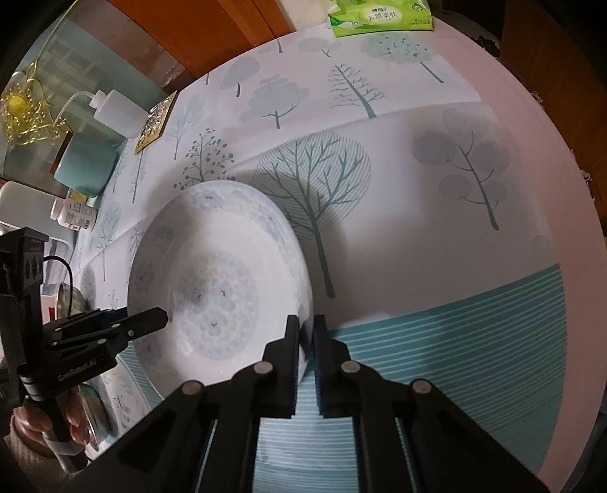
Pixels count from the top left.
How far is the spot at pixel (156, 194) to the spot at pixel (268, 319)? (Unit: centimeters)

Approximately 20.3 centimeters.

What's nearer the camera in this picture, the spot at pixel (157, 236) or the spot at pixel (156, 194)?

The spot at pixel (157, 236).

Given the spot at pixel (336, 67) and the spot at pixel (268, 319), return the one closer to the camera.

The spot at pixel (268, 319).

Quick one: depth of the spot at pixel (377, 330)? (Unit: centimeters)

Approximately 12.7 centimeters.

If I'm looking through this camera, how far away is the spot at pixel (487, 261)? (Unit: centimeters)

Approximately 11.0 centimeters.

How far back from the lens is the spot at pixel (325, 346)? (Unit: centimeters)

Approximately 9.2 centimeters.

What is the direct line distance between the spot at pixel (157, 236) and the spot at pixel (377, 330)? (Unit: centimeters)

Approximately 18.6 centimeters.

